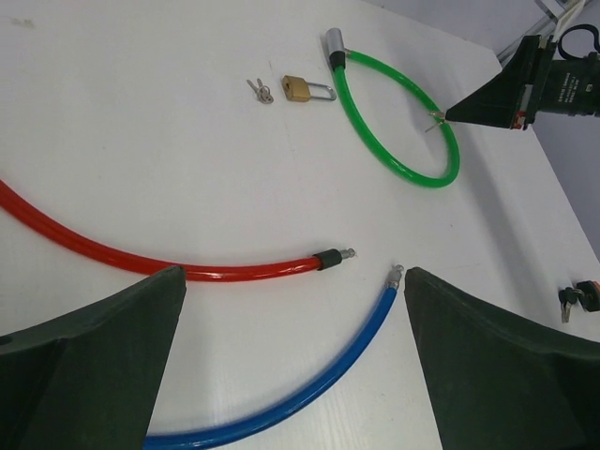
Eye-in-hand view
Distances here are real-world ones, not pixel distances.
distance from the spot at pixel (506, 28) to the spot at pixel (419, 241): 58.9 centimeters.
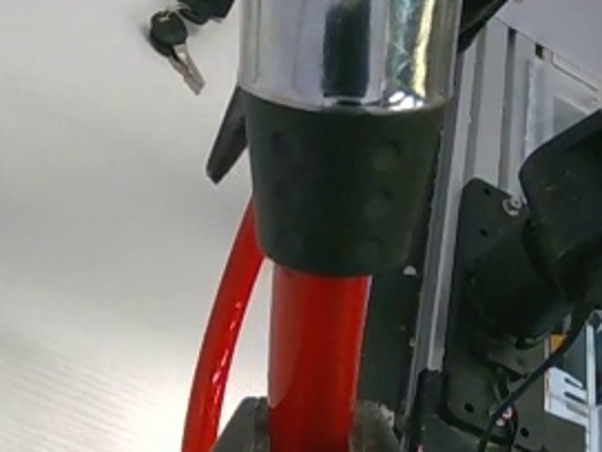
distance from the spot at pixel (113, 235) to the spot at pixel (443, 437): 21.7 centimeters.
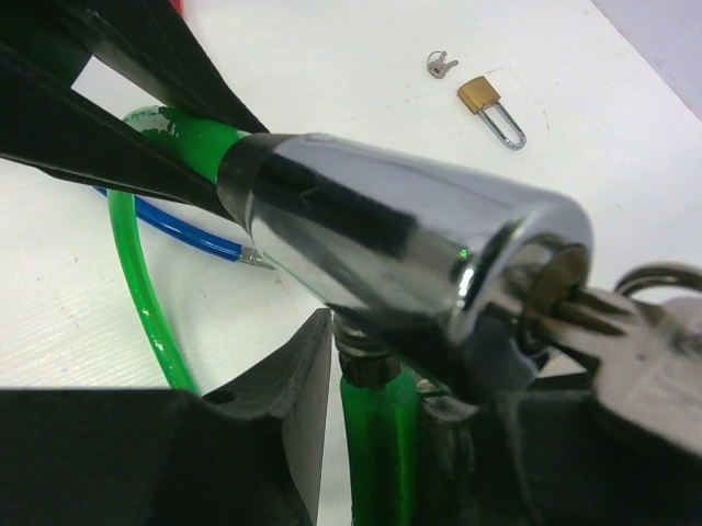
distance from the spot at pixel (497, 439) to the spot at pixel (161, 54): 9.7 centimeters.
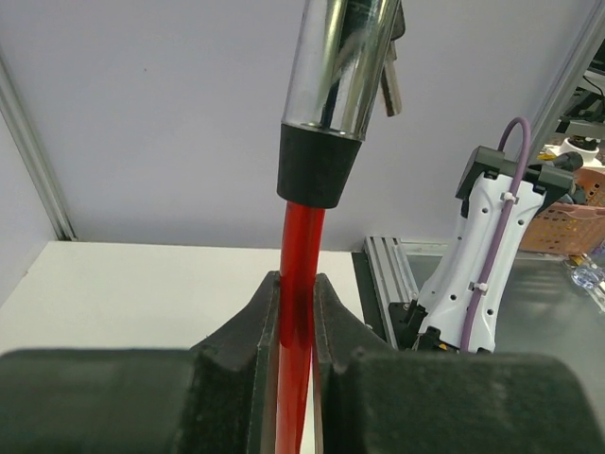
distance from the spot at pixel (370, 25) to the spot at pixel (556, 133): 102.0 centimeters.
